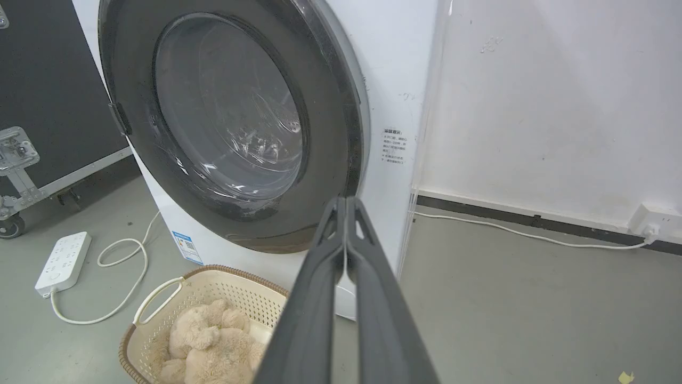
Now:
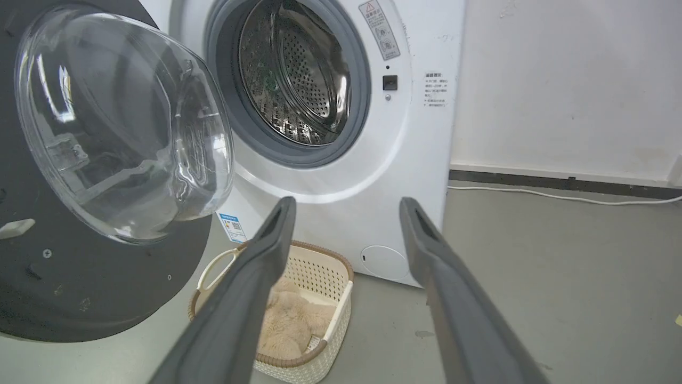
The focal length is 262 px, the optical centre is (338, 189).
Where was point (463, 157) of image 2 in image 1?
[434, 184]
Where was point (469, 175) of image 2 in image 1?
[438, 202]
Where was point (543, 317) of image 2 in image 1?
[493, 366]
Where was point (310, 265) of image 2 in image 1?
[262, 299]
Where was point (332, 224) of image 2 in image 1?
[287, 258]
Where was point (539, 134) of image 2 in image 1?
[509, 170]
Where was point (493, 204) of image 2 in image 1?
[459, 235]
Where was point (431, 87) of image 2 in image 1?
[389, 143]
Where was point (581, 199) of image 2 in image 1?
[544, 238]
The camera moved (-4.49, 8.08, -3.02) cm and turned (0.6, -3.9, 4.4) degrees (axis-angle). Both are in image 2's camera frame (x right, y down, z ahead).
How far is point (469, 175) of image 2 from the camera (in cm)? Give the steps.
Match in image 1: (438, 202)
Lens distortion: small
Corrected for the turn = (438, 202) rotated by (-0.6, 3.9, -4.4) degrees = (460, 197)
Parallax in y = 197 - 175 = 22 px
Pixels from centre = 197 - 189 = 8 px
Depth = (focal length · move down - pixels from centre · move ahead) / parallax = (262 · 8.08 - 8 · (-3.02)) / 22 = (2116.96 - (-24.16)) / 22 = 2141.12 / 22 = 97.3 cm
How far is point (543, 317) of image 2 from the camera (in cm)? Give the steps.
Match in image 1: (493, 366)
Lens distortion: too large to triangulate
Estimated depth ≈ 54.0 cm
